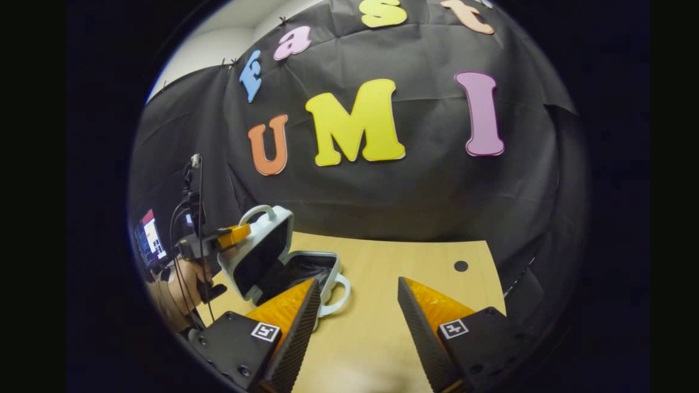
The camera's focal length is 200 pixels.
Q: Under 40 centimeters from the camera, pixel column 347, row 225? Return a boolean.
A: False
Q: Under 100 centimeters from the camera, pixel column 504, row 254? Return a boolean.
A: True
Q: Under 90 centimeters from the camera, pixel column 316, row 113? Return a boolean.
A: True
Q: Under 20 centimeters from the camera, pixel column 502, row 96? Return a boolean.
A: False
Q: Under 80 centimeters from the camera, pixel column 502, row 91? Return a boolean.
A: True
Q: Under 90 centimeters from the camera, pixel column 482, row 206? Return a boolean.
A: True
